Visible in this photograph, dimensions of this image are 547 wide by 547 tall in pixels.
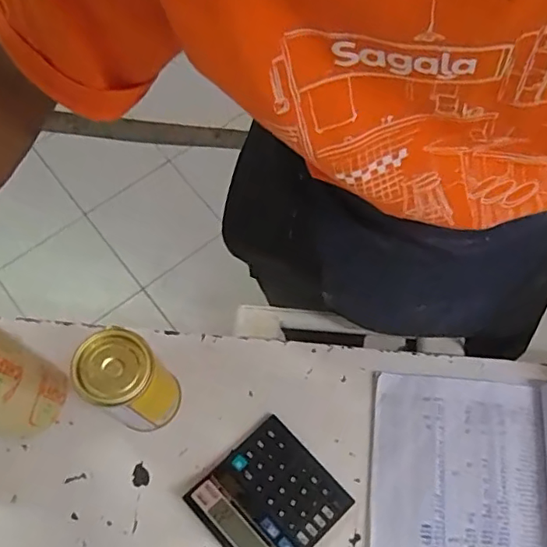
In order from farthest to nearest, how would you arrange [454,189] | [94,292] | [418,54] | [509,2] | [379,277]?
[94,292] > [379,277] > [454,189] > [418,54] > [509,2]

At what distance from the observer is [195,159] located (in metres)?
1.796

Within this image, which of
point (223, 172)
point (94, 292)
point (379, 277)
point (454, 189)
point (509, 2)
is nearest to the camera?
point (509, 2)

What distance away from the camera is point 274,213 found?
50.7cm

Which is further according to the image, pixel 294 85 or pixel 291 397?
pixel 291 397

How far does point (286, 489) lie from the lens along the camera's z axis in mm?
554

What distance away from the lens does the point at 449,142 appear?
0.359 metres

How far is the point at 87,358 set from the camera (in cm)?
48.5

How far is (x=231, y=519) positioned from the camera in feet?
1.770

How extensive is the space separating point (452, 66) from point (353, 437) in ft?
1.342

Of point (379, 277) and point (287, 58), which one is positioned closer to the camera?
point (287, 58)

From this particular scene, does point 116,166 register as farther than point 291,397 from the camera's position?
Yes

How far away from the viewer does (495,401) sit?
0.588 meters

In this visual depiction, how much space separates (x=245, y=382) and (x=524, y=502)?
1.064 feet

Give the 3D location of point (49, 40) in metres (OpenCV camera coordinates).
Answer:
(-0.130, -0.135, 0.335)

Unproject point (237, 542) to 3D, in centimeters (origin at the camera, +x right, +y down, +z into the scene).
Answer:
(-3.6, 27.0, 52.9)

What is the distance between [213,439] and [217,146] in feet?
4.511

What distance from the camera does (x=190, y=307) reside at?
62.32 inches

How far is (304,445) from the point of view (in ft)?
1.895

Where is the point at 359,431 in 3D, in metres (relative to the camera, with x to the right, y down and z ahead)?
(0.095, 0.173, 0.583)

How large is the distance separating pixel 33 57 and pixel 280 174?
0.206 m

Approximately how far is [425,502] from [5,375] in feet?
1.393

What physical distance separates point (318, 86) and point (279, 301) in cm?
39.5
